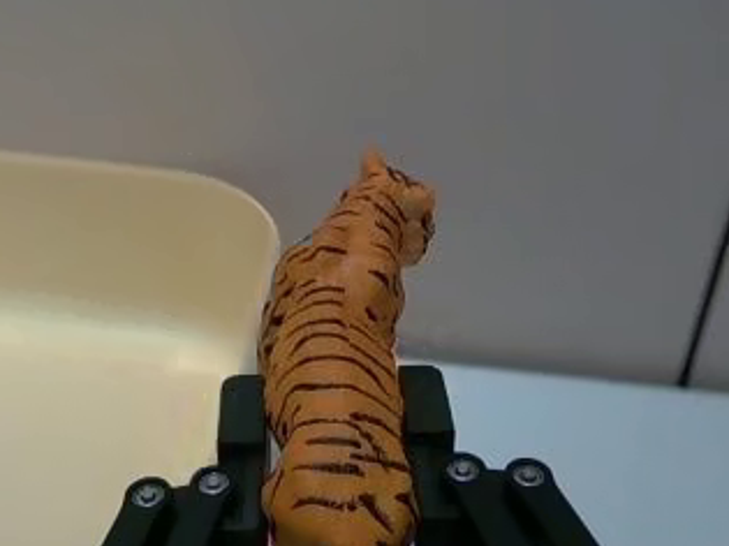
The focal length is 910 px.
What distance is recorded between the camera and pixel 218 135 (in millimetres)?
357

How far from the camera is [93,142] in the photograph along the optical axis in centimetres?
36.6

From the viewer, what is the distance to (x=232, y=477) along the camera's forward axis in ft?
0.499

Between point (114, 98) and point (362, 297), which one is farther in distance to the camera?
point (114, 98)

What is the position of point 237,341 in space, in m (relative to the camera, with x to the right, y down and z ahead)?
(-0.054, 0.028, 0.385)

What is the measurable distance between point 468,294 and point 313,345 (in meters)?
0.235

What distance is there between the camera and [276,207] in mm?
375

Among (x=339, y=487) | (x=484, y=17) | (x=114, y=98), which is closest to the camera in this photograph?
(x=339, y=487)

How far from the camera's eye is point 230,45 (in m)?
0.332

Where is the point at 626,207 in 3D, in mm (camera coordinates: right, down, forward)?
(100, -26, 355)

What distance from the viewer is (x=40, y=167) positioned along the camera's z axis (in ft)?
1.209

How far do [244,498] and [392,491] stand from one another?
0.96 inches

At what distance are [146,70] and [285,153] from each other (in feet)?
0.206

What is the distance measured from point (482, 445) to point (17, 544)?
0.175 meters

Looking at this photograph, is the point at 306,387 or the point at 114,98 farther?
the point at 114,98

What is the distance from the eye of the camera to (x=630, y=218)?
358 millimetres

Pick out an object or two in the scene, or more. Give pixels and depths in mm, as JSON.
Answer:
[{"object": "orange tiger toy", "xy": [348, 327], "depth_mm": 163}]

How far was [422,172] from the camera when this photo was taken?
0.357 m
